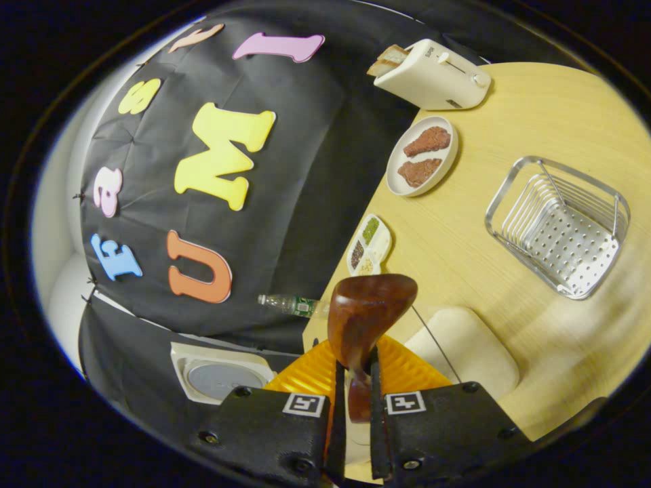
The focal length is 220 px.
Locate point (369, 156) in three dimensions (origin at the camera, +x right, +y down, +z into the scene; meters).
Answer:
(0.125, -0.303, 0.598)

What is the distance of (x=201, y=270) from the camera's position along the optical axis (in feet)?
2.378

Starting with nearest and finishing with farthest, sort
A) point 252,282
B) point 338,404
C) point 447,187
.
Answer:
point 338,404 < point 447,187 < point 252,282

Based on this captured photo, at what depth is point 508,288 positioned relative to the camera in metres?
0.164

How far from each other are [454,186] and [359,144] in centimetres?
38.9

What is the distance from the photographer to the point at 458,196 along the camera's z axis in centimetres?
27.7

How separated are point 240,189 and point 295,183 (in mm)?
183

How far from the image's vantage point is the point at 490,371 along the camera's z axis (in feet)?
0.409

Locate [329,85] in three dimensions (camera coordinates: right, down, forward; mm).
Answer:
(-10, -544, 484)

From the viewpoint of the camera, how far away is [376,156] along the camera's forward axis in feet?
1.967

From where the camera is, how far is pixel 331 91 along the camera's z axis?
495 millimetres

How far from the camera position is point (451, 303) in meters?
0.237

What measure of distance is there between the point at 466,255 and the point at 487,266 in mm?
40

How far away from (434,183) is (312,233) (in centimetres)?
44.6

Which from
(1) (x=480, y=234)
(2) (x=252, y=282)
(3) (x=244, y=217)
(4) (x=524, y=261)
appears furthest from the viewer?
(2) (x=252, y=282)

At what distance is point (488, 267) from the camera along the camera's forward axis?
0.652ft

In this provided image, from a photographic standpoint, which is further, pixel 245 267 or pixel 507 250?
pixel 245 267

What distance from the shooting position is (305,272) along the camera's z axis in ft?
2.480

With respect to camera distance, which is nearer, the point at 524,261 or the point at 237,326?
the point at 524,261

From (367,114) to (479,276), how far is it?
0.595m

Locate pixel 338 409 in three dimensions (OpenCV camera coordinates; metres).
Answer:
(0.002, 0.075, 0.062)

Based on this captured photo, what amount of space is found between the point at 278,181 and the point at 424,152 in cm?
42.7
